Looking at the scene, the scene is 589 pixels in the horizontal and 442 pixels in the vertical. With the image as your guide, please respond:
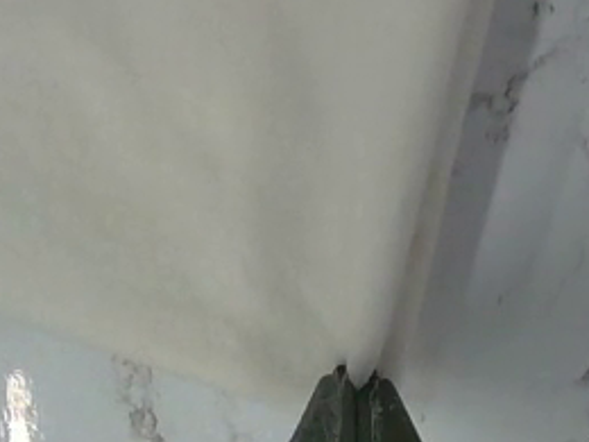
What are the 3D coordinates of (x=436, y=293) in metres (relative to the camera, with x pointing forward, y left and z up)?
(0.151, -0.024, -0.013)

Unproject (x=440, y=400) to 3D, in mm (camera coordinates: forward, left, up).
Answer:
(158, -27, -32)

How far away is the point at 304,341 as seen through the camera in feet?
0.528

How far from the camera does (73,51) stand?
15.8cm

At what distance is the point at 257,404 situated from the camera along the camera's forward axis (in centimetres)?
17.3

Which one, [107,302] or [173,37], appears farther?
[107,302]

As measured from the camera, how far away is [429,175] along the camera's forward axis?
143 mm

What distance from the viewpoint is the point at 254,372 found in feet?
0.555

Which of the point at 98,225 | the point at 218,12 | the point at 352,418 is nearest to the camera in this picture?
the point at 352,418

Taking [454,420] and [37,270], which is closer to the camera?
[454,420]

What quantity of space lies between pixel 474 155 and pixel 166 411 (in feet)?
0.280

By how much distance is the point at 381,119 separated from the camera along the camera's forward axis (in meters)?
0.141

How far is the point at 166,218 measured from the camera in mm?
163

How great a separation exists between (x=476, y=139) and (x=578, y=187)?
0.018 meters

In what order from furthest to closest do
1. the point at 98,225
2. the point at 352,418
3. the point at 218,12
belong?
the point at 98,225, the point at 218,12, the point at 352,418

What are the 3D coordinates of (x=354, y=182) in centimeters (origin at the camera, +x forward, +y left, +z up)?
(14.6, -1.0, 0.6)

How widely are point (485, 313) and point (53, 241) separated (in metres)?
0.084

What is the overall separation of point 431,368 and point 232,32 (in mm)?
67

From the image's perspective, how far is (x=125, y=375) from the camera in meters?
0.183

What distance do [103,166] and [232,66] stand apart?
0.110 ft

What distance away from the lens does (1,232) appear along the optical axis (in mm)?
180

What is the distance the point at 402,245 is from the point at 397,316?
0.54 inches
